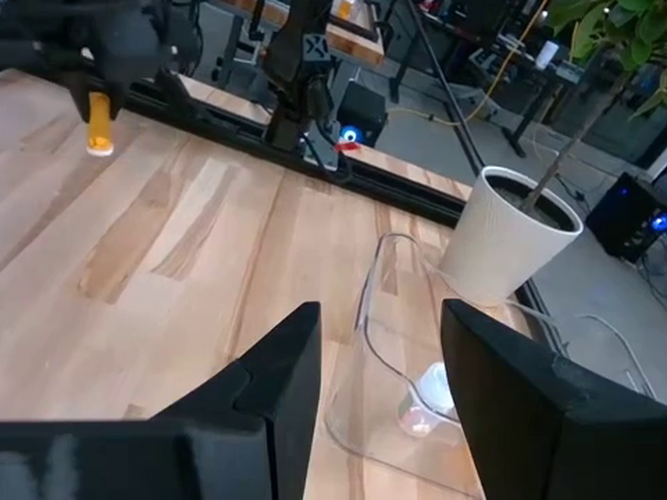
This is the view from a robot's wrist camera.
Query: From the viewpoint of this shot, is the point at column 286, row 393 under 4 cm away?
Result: Nope.
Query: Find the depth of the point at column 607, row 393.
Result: 6.2 cm.
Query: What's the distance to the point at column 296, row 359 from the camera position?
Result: 7.5 cm.
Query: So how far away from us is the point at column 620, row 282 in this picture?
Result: 291.2 cm.
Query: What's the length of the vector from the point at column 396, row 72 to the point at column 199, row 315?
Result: 457.6 cm.
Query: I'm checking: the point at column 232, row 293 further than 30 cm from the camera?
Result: Yep.
